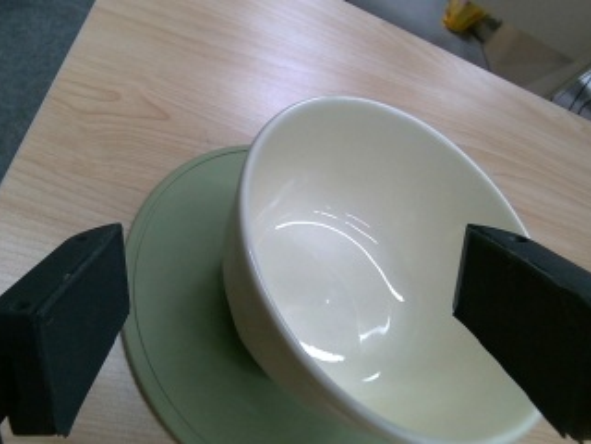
the spot at pixel (274, 152) depth from viewpoint (centimetres): 14.6
farther from viewpoint the spot at pixel (547, 41) vs the bowl at (364, 267): spot at pixel (547, 41)
